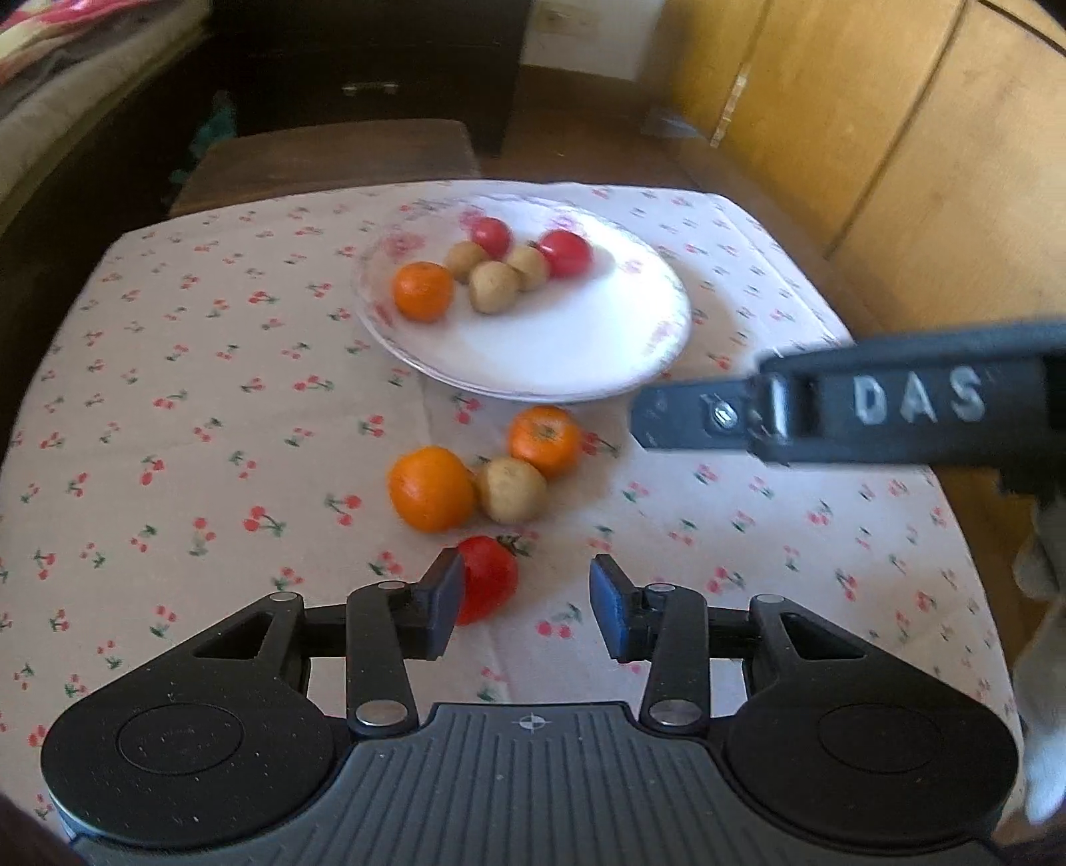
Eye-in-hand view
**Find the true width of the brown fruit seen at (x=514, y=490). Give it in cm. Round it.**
Approx. 3 cm.

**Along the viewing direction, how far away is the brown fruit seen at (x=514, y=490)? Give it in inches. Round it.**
Approx. 8 in.

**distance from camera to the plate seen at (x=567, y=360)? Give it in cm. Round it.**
Approx. 27 cm.

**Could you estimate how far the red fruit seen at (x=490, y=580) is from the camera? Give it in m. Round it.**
Approx. 0.18 m.

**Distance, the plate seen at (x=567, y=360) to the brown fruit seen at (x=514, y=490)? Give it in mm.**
Approx. 98 mm.

